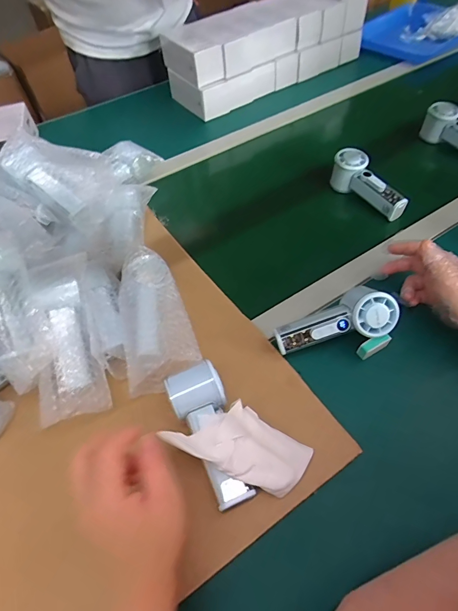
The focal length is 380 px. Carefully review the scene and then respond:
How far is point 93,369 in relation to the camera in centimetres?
43.7

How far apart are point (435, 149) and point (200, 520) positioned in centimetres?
78.2

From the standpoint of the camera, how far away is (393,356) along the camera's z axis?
50.0 centimetres

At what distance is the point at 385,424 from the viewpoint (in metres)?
0.44

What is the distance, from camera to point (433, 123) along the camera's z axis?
29.12 inches

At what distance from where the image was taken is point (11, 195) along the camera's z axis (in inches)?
22.17

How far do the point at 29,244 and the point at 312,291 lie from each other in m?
0.40

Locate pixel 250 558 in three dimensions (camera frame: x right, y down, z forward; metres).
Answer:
(0.021, 0.243, 0.360)

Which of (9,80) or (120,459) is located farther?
(9,80)

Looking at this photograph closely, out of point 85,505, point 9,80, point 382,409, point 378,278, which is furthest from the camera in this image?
point 9,80

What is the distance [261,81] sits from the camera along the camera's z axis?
90.0 cm

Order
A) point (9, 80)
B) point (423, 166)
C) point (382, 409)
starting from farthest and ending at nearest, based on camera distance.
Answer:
point (9, 80) → point (423, 166) → point (382, 409)

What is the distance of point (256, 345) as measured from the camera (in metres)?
0.49

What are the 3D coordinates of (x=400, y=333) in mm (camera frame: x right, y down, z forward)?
(237, 39, 517)

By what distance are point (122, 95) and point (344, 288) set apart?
32.92 inches

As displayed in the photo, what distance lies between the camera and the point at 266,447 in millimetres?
389

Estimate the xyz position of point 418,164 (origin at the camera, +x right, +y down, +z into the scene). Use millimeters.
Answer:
(385, -287, 763)

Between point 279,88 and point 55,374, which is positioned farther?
point 279,88

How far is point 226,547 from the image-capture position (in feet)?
1.19

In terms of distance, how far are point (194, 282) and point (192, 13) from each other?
802 mm

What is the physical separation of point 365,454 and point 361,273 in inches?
10.31

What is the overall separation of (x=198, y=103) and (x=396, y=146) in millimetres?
439

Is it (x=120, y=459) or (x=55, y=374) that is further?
(x=55, y=374)
